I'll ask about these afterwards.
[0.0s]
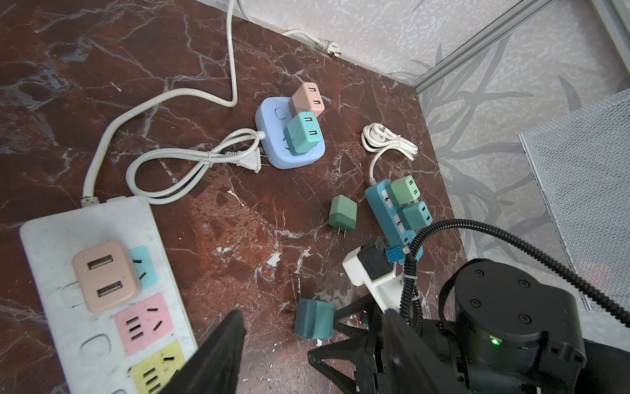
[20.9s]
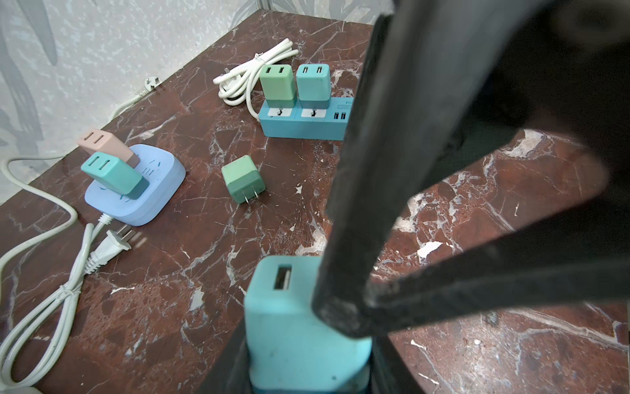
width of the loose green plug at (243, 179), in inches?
~1.6 in
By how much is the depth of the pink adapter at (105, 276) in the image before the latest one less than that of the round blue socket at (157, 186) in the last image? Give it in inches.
5.0 in
